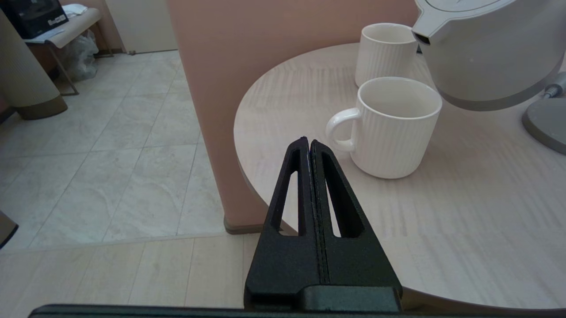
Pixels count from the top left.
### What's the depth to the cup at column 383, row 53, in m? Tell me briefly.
The cup at column 383, row 53 sits 0.434m from the camera.

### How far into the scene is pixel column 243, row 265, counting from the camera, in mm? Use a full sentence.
In this image, the depth of pixel column 243, row 265 is roughly 1001mm.

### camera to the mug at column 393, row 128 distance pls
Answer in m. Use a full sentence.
The estimated depth of the mug at column 393, row 128 from the camera is 0.293m.

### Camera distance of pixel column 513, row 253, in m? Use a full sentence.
In this image, the depth of pixel column 513, row 253 is roughly 0.269m.

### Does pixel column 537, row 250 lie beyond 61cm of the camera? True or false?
False.

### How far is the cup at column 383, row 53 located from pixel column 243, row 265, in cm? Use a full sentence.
A string stretched from the cup at column 383, row 53 to pixel column 243, row 265 would measure 82.5cm.

